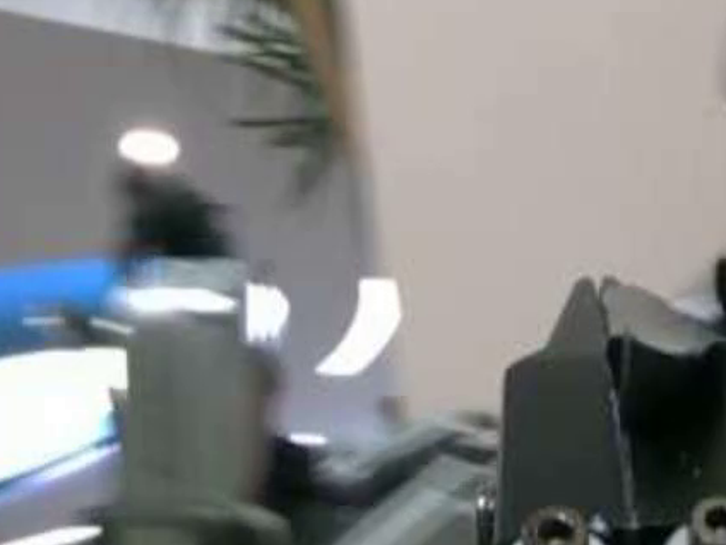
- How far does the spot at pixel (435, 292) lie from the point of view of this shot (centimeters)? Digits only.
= 69.4
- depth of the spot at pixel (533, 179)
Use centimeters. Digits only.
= 57.3
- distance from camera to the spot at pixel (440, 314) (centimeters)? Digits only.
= 68.5
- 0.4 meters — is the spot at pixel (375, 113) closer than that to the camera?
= Nope
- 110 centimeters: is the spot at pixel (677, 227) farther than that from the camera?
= Nope
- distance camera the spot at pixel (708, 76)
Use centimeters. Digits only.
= 43.1
